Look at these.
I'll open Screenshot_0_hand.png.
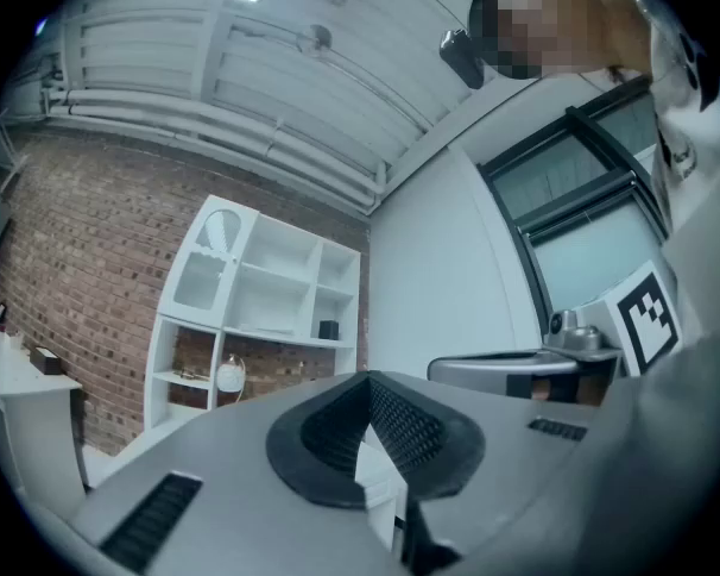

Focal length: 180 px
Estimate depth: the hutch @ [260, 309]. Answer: 0.998 m
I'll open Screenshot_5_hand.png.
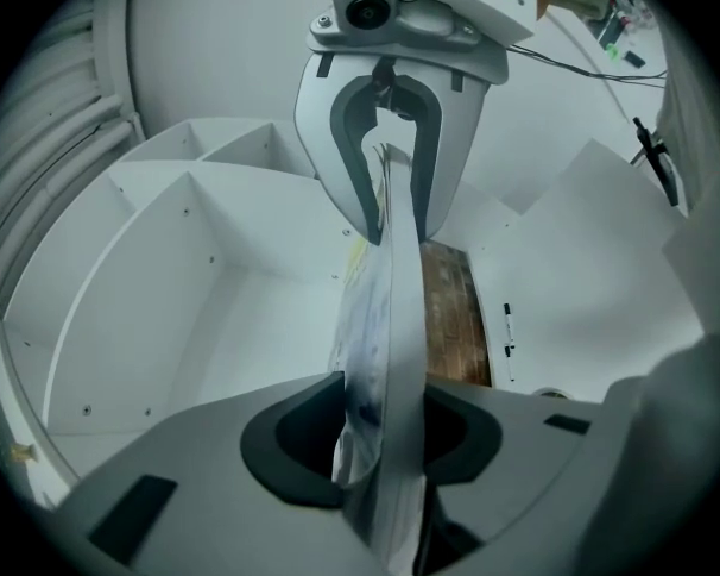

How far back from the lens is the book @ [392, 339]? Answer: 0.086 m
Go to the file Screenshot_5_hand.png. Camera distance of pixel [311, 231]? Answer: 0.281 m
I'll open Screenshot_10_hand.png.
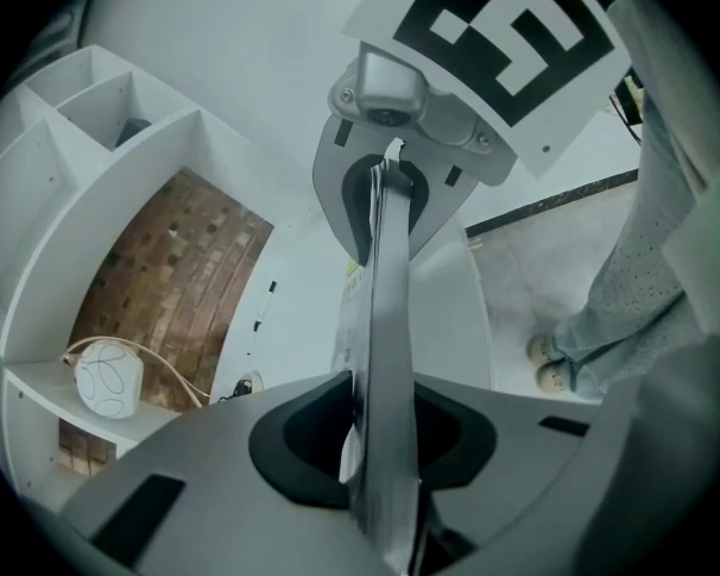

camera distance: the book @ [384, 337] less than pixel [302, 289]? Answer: Yep
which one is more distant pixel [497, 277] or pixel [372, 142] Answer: Pixel [497, 277]
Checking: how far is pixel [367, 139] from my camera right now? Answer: 0.078 m
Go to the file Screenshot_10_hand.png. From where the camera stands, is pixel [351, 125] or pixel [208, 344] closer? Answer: Pixel [351, 125]
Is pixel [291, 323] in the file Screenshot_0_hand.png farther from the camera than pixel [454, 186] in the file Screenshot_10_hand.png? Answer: Yep
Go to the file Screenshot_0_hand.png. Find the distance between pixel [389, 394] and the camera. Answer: 0.085 m
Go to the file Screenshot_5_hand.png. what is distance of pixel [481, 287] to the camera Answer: 0.541 m
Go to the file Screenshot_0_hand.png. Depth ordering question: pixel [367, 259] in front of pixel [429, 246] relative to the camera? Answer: Nope
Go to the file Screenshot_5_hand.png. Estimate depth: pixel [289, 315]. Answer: 0.368 m
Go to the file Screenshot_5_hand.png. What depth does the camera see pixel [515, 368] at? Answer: 0.400 m
